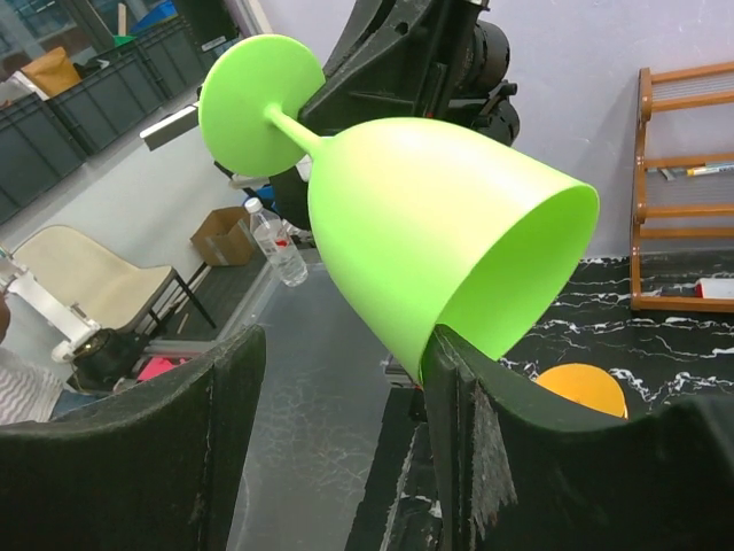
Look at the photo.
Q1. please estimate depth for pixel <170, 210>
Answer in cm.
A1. 264.8 centimeters

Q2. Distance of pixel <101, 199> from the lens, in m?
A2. 2.280 meters

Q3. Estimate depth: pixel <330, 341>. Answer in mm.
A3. 887 millimeters

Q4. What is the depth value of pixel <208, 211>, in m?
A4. 2.905 meters

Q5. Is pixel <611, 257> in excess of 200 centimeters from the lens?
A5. nope

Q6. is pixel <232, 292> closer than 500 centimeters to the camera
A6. yep

